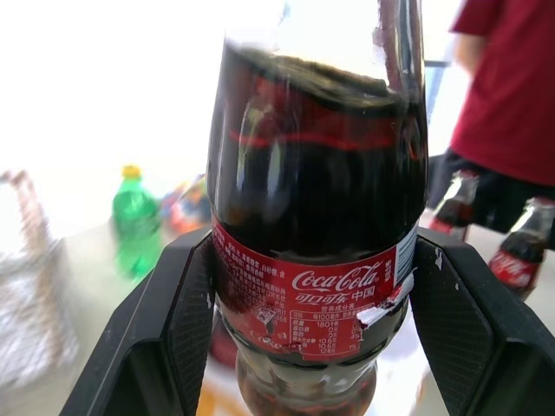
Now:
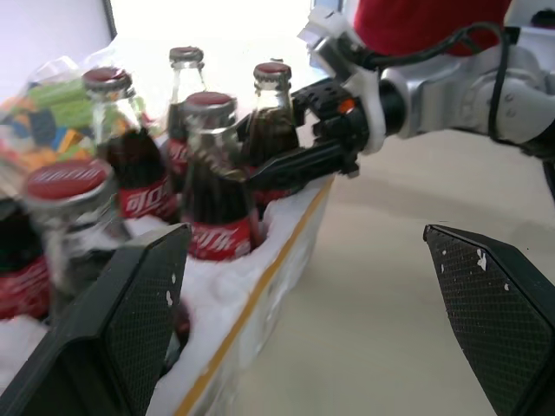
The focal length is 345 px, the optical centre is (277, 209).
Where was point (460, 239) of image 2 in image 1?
on the gripper
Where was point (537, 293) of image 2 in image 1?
on the gripper
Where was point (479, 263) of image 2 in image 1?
on the gripper
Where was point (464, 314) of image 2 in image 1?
on the gripper
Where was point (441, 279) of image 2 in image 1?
on the gripper
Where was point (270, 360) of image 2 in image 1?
out of view
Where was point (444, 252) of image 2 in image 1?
on the gripper
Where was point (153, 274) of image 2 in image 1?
on the gripper
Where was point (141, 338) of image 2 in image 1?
on the gripper
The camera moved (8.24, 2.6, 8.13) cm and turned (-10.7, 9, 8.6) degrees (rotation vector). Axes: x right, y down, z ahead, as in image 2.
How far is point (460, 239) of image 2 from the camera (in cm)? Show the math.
Same point in image 1: it moves with the camera, so can't triangulate
Estimated depth ≈ 8.4 cm
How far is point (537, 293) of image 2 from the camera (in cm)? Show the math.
Same point in image 1: it moves with the camera, so can't triangulate
Estimated depth ≈ 6.3 cm
